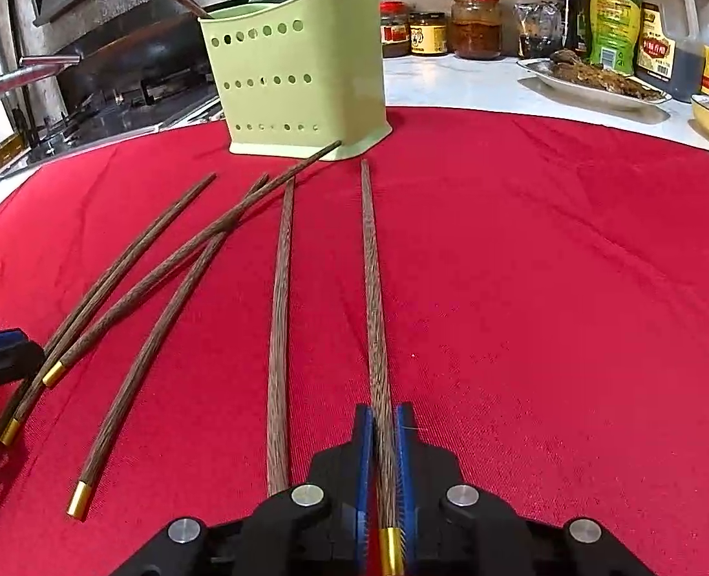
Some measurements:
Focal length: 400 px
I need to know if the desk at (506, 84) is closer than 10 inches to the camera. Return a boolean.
False
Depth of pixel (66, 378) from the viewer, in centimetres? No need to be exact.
It's roughly 17 centimetres from the lens.
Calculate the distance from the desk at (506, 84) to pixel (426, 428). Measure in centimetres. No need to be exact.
~50 centimetres
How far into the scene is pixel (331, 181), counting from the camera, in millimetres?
About 269 millimetres from the camera.
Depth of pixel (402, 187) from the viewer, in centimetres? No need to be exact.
25 centimetres or so.
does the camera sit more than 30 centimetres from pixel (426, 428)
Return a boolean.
False
